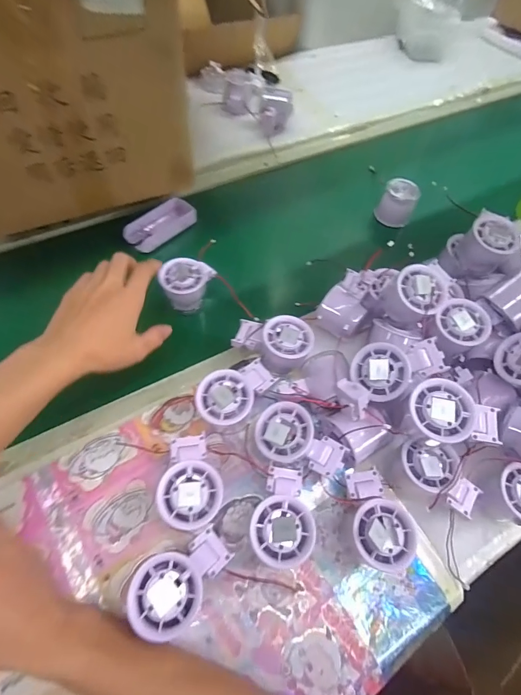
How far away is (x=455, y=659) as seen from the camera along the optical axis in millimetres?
498

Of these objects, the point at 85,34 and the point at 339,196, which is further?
the point at 339,196

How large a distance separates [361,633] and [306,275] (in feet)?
2.015

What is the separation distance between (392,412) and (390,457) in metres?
0.064

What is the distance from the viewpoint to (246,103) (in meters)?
0.674

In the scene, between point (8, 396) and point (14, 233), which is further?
point (14, 233)

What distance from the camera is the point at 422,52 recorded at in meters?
0.905

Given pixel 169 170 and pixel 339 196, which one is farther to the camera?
pixel 339 196

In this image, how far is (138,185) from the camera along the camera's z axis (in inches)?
20.50

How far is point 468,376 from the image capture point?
38.4 cm

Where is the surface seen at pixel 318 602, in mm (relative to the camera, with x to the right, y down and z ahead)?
(55, 240, 338)

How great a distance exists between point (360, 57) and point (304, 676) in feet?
3.850

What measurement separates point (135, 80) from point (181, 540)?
521 mm

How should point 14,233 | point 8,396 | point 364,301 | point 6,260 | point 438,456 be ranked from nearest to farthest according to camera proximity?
1. point 8,396
2. point 438,456
3. point 364,301
4. point 14,233
5. point 6,260

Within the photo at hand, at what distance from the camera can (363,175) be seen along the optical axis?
67.9cm

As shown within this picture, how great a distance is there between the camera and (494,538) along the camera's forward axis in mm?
379

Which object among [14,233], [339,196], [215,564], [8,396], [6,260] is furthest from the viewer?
[339,196]

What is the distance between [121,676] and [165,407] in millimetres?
230

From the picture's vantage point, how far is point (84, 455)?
0.379 meters

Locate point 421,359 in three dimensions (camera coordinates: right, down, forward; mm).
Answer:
(163, 12, 361)

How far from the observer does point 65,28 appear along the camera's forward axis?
0.360 m

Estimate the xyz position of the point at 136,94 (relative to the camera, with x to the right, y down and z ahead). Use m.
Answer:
(-0.153, -0.312, 0.441)

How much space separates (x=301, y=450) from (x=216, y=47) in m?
0.865
